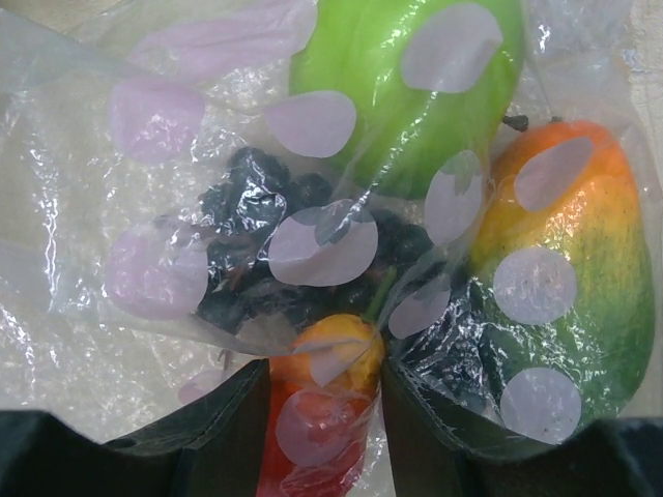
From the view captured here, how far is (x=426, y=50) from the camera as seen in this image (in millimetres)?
127

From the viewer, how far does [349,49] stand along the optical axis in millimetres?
132

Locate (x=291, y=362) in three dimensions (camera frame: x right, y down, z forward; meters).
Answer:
(-0.012, 0.036, 0.140)

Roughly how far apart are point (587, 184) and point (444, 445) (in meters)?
0.12

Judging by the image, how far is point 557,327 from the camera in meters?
0.15

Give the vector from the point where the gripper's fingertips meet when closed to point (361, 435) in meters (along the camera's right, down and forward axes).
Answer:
(0.012, 0.024, 0.001)

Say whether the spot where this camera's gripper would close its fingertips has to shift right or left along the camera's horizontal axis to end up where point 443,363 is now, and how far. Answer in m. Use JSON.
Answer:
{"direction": "right", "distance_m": 0.041}

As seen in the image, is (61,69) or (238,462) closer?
(238,462)

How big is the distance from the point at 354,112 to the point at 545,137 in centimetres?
7.4

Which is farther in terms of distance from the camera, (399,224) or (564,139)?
(564,139)

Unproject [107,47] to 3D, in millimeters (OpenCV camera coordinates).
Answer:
(-97, -87, 193)

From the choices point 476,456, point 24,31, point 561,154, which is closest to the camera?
point 476,456

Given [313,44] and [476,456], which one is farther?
[313,44]

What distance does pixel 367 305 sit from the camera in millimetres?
139

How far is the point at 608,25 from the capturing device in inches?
7.72

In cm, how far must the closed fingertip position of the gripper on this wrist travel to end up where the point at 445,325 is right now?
4.4

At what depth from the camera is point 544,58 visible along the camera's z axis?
196mm

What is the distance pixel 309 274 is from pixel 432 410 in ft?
0.17

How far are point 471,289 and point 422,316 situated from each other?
22 mm

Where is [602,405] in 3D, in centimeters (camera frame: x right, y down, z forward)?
(9.1, 5.3, 14.9)

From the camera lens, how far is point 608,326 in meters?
0.15

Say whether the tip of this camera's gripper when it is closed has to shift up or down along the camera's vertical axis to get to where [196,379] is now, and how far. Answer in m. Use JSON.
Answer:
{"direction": "down", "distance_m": 0.020}

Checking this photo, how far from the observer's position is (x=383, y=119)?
0.13 meters

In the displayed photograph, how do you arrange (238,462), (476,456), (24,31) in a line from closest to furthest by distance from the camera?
(476,456) < (238,462) < (24,31)

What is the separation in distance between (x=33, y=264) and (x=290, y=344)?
0.436 feet

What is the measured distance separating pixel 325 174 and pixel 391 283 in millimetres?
38

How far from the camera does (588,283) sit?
0.15 meters
